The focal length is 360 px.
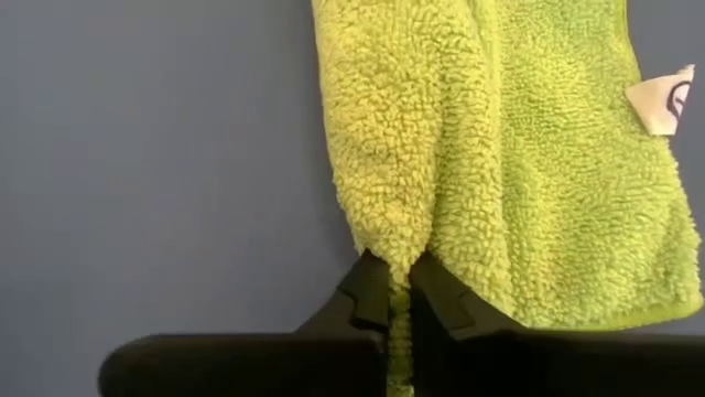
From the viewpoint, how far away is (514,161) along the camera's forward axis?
124 millimetres

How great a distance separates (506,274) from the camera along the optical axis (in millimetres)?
100

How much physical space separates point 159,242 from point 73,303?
3.4 cm

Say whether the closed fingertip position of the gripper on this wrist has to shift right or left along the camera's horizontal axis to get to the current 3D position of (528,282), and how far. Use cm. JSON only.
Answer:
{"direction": "right", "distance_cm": 4.5}

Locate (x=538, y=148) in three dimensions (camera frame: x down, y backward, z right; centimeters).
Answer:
(-1.9, -12.6, 6.6)

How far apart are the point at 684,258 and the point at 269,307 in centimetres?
13.7

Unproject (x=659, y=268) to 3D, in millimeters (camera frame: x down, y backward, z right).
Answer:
(22, -115, 99)

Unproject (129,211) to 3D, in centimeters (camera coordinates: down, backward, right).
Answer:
(0.4, -13.0, -8.2)

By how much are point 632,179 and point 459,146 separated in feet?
0.226

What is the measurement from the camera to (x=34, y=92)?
0.147 meters

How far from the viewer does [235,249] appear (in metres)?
0.125

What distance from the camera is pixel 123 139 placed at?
0.458 ft

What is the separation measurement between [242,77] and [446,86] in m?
0.084

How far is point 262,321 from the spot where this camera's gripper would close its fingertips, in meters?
0.046

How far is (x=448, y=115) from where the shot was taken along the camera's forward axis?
0.348ft

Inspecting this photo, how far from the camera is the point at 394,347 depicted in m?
0.086

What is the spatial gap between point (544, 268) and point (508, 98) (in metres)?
0.061

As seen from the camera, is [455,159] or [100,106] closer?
[455,159]

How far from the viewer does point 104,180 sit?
0.134 m

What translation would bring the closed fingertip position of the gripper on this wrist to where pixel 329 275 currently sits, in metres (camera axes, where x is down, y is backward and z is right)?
(0.007, -0.013, -0.018)

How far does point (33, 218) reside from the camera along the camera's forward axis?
0.129 m

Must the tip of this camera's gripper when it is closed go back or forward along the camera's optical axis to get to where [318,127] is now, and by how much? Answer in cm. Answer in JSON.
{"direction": "forward", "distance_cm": 3.0}
